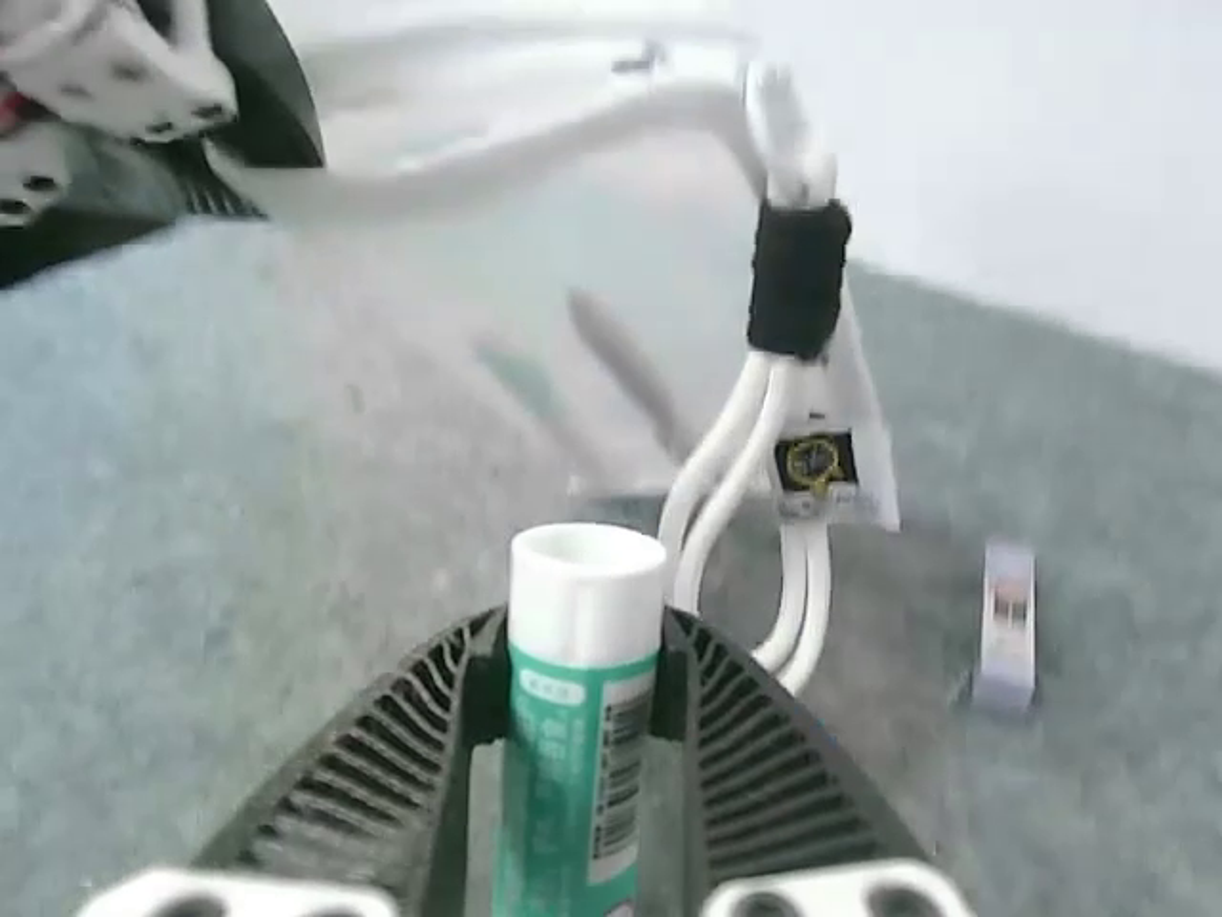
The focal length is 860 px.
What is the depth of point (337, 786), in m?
0.088
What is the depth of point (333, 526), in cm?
32.8
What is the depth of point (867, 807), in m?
0.086
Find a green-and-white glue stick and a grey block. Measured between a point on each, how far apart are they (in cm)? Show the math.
Green-and-white glue stick: pixel (573, 707), depth: about 11.2 cm
Grey block: pixel (1005, 619), depth: about 26.8 cm
Offset across the image: about 12.5 cm
Depth offset = 26.8 - 11.2 = 15.6 cm
Straight-line distance = sqrt(offset across the image^2 + depth offset^2) = sqrt(12.5^2 + 15.6^2) = 20.0 cm
